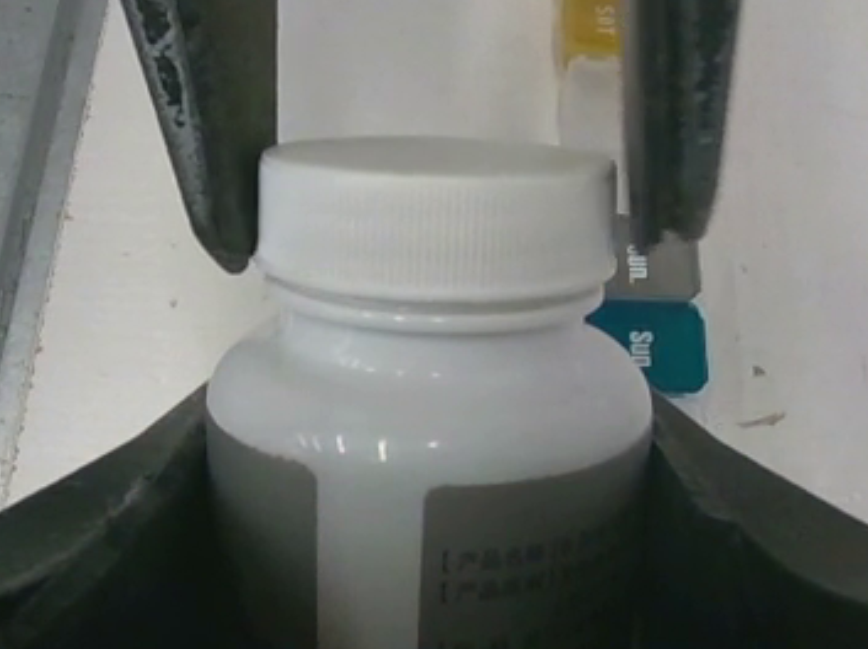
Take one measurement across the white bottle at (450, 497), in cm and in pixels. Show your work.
True size ≈ 4.6 cm
Opposite edges: (215, 497), (635, 497)
Size in pixels = 635 - 215 = 420 px
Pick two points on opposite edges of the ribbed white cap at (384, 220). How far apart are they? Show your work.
True size ≈ 3.7 cm
Opposite edges: (261, 220), (611, 220)
Size in pixels = 611 - 261 = 350 px
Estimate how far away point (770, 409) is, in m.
0.307
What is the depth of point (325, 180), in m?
0.094
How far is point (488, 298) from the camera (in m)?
0.093
